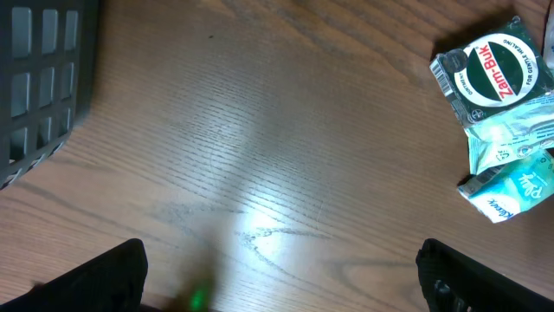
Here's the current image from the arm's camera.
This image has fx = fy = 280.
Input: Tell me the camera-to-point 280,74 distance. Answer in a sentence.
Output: From the lens, point 280,74 is about 24.8 centimeters away.
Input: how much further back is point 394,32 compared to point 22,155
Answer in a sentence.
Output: The range offset of point 394,32 beyond point 22,155 is 5.5 centimeters.
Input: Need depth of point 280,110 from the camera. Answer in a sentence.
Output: In camera coordinates, point 280,110 has a depth of 26.1 centimeters.
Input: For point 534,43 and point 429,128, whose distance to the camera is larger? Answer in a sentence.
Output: Given point 534,43 and point 429,128, the farther one from the lens is point 429,128.
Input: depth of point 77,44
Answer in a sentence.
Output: Point 77,44 is at a depth of 20.4 centimeters.
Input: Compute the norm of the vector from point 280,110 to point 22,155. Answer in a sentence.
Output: Point 280,110 and point 22,155 sit about 19.0 centimeters from each other.
